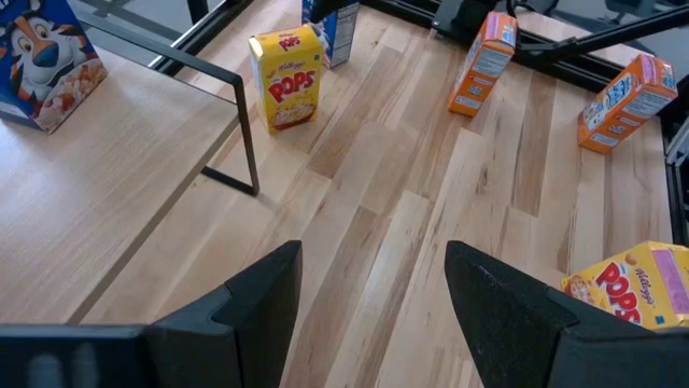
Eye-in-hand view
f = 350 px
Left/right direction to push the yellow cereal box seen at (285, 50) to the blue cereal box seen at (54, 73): left.
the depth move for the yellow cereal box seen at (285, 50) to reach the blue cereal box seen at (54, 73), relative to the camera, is closer
